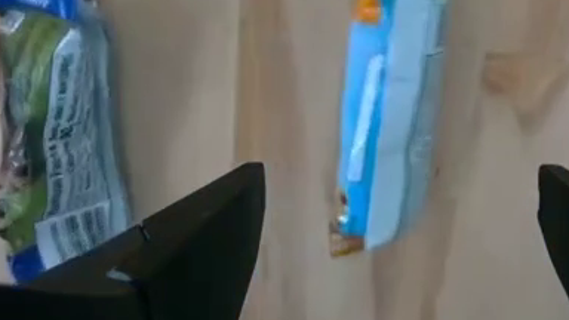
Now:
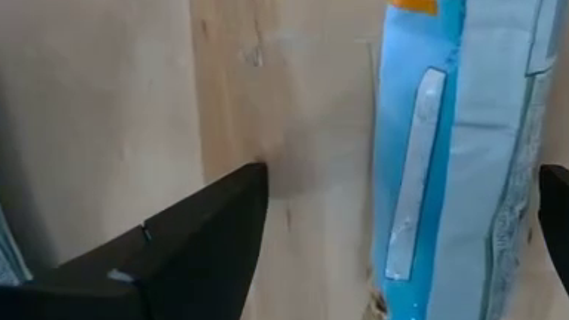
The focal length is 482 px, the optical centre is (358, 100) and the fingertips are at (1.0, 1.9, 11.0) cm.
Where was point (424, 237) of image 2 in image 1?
[369, 154]
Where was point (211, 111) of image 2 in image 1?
[244, 77]
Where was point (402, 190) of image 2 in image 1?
[358, 123]
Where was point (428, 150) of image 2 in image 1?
[373, 100]
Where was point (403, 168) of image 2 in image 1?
[358, 106]
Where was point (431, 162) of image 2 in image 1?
[374, 107]
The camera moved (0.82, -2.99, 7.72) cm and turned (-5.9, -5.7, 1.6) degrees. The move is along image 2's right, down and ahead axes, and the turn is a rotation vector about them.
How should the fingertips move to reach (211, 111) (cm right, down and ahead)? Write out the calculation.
Match in image 1: (244, 77)
Lens distortion: small
Without the rotation = (244, 77) rotated by (5.9, 5.7, -1.6) degrees = (292, 30)
Shift in x = 292 - 211 = 81 px
Pixels from centre = 292 - 358 = -66 px
Depth = (focal length * move right - pixels from centre * move ahead) / shift = (482 * 0.82 - (-66) * 7.72) / 81 = (395.24 - (-509.52)) / 81 = 904.76 / 81 = 11.2 cm
Right of the camera = (x - centre x) * depth / focal length = (211 - 358) * 11.2 / 482 = -3.4 cm
Down from the camera = (y - centre y) * depth / focal length = (111 - 100) * 11.2 / 482 = 0.3 cm
From the fingertips = (right, down, depth) - fingertips = (-3.4, 0.3, 11.2) - (1.0, 1.9, 11.0) = (-4.4, -1.6, 0.2) cm
Is that point where the fingertips would close? maybe
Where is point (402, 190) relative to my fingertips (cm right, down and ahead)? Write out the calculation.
Match in image 1: (358, 123)
Lens distortion: small
Without the rotation = (358, 123) rotated by (5.9, 5.7, -1.6) degrees = (406, 73)
Shift in y = 73 - 190 = -117 px
Pixels from centre = 73 - 100 = -27 px
Depth = (focal length * move down - pixels from centre * move ahead) / shift = (482 * (-2.99) - (-27) * 7.72) / (-117) = (-1441.18 - (-208.44)) / (-117) = -1232.74 / (-117) = 10.5 cm
Right of the camera = (x - centre x) * depth / focal length = (402 - 358) * 10.5 / 482 = 1.0 cm
Down from the camera = (y - centre y) * depth / focal length = (190 - 100) * 10.5 / 482 = 2.0 cm
From the fingertips = (right, down, depth) - fingertips = (1.0, 2.0, 10.5) - (1.0, 1.9, 11.0) = (0.0, 0.1, -0.5) cm
Is that point where the fingertips would close? yes
